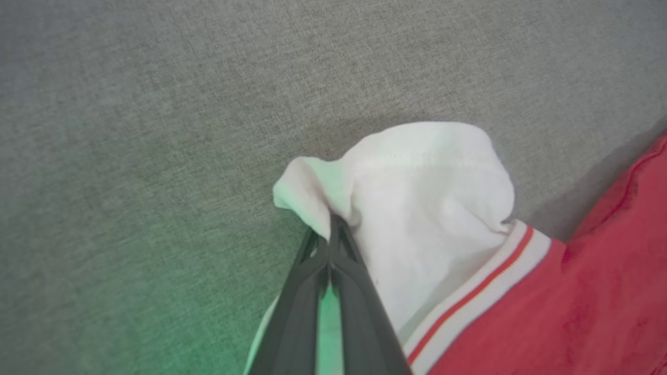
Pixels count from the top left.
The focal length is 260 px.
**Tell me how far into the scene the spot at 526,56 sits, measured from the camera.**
15.9cm.

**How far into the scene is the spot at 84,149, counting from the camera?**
9.8cm.

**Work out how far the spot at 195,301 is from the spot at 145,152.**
6.4cm.

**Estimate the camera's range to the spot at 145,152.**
10.3cm.

